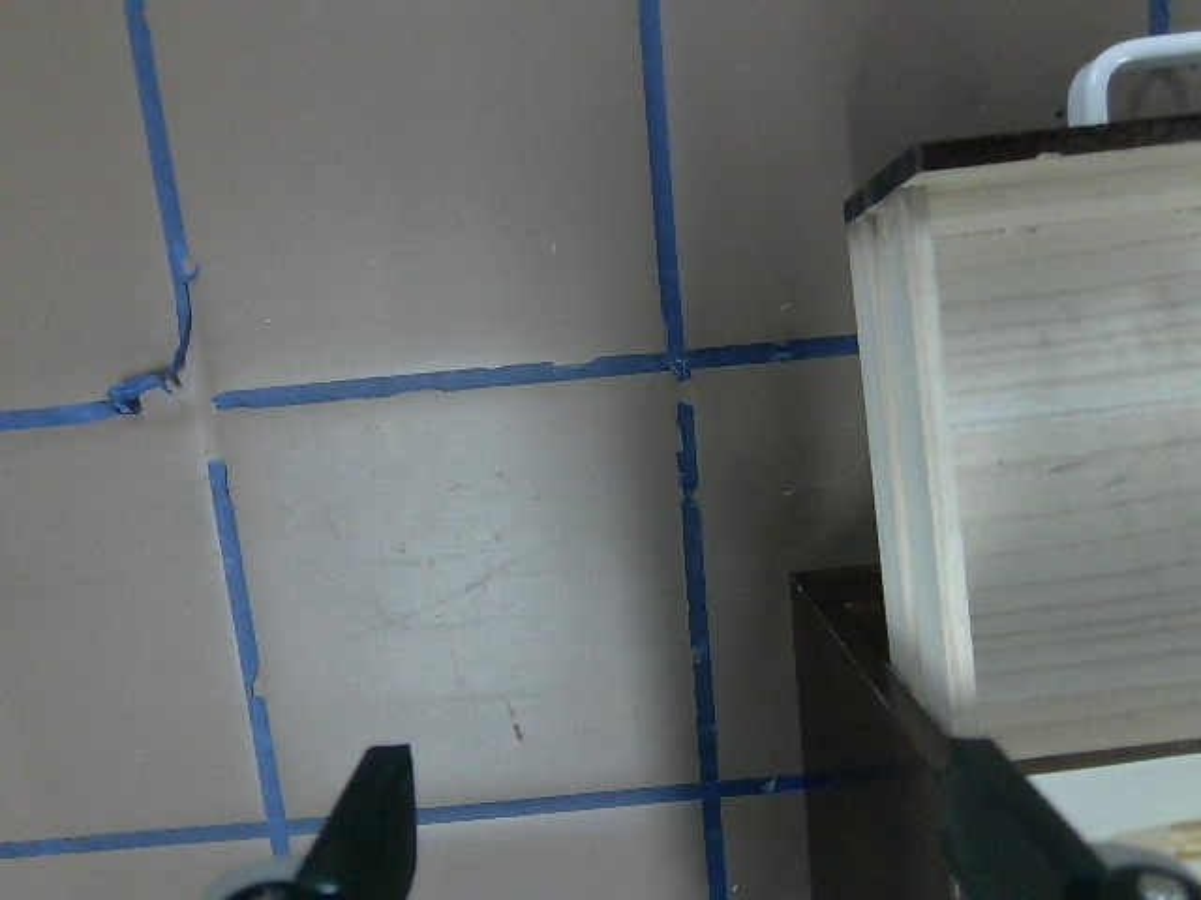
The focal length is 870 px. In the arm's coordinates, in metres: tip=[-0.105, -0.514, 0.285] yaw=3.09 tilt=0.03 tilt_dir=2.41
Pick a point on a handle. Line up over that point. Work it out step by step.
Handle: pixel (1160, 51)
Spot straight below the gripper: (621, 490)
Error right in the image ~ 0.182 m
Error up in the image ~ 0.171 m
Image right, in the arm's axes = (cos(yaw), sin(yaw)) = (cos(3.09), sin(3.09)) = (-0.999, 0.052)
Image up, in the arm's axes = (-sin(yaw), cos(yaw)) = (-0.052, -0.999)
Move = error right * image right + error up * image up = 0.182 * (-0.999, 0.052) + 0.171 * (-0.052, -0.999) = (-0.191, -0.161) m
Goal = tip + move = (-0.105, -0.514) + (-0.191, -0.161) = (-0.296, -0.675) m
Length of the move = sqrt((-0.191)**2 + (-0.161)**2) = 0.250 m
Lined up already (within 0.02 m)? 0.250 >= 0.02, so no
